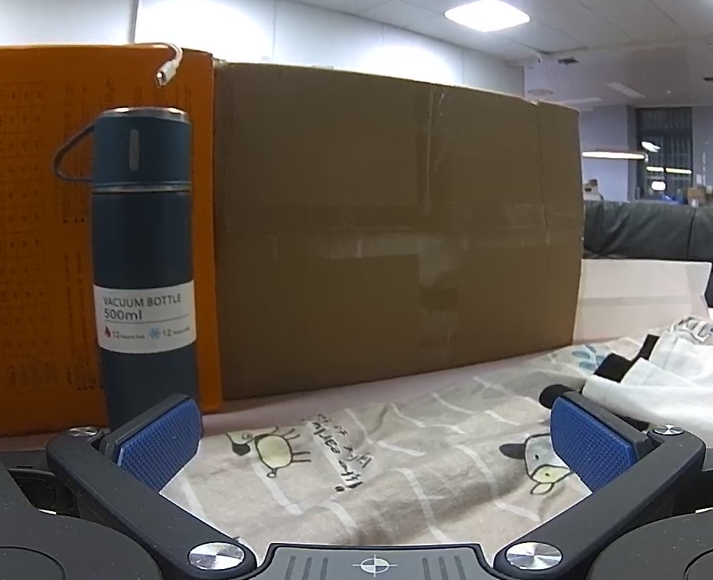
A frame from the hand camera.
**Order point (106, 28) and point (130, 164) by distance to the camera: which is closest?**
point (130, 164)

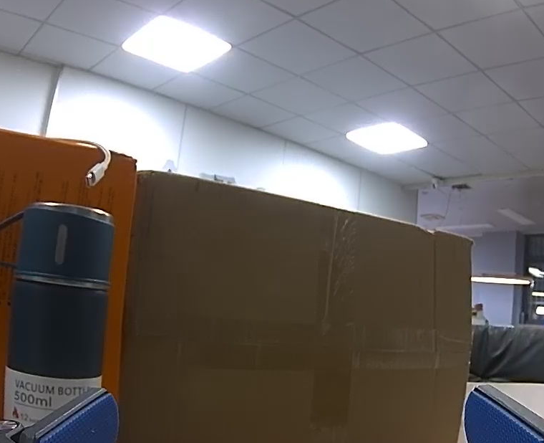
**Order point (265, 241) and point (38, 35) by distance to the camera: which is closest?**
point (265, 241)

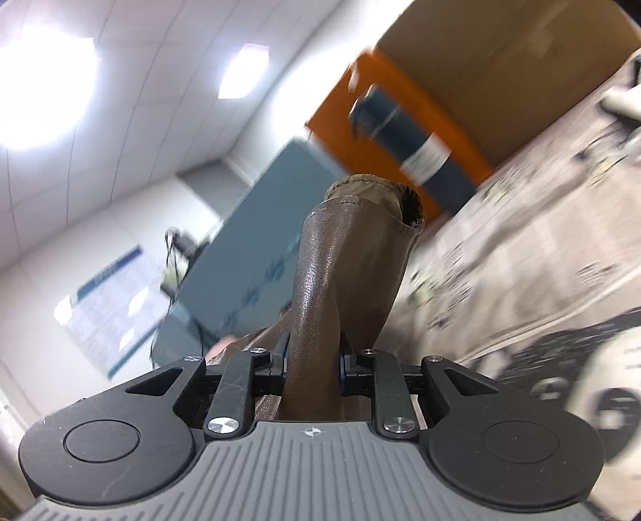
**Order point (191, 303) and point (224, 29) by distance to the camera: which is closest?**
point (191, 303)

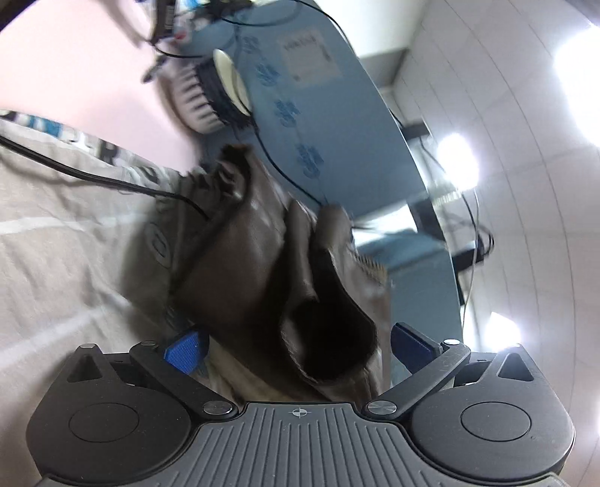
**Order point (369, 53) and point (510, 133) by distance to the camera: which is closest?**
point (510, 133)

